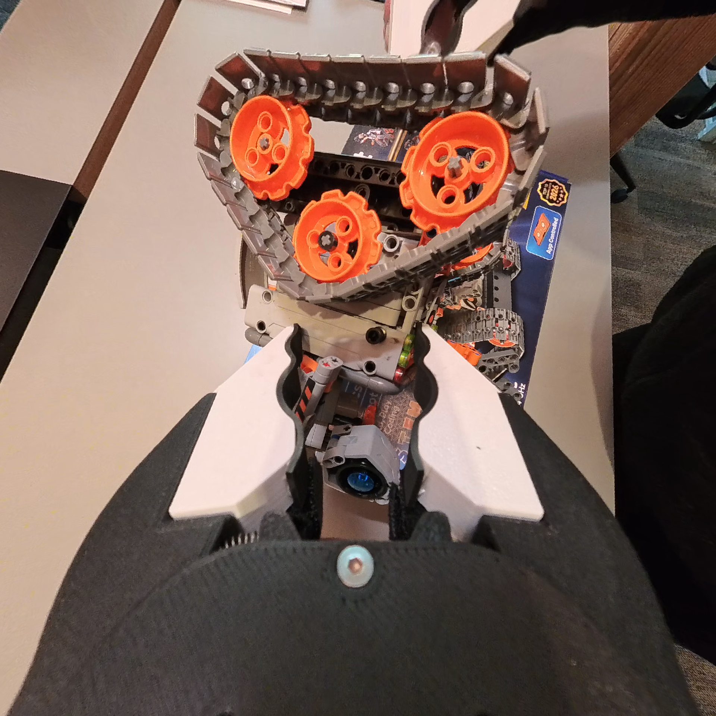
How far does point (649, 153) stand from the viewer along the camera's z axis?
5.489ft

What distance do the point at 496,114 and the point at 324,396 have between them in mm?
122

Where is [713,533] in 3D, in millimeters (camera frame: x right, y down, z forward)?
(246, 121, 208)

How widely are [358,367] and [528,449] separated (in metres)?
0.075

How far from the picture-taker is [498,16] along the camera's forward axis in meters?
0.145

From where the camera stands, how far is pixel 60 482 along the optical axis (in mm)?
257

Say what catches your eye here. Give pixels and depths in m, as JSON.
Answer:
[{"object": "counter", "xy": [116, 310], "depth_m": 0.294}, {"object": "tracked brick model", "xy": [348, 217], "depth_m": 0.111}]

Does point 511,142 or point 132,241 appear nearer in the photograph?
point 511,142

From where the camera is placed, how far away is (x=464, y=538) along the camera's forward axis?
6.6 cm

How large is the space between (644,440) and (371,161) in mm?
322

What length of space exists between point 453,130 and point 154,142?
0.394 meters

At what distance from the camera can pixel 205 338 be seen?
0.967 feet

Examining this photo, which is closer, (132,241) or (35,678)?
(35,678)

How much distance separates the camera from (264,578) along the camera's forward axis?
0.156 ft

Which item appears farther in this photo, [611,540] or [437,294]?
[437,294]

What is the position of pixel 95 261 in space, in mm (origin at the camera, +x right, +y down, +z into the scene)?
(-265, -97, 304)

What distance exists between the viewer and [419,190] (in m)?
0.103

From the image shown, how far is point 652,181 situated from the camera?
1.626 m
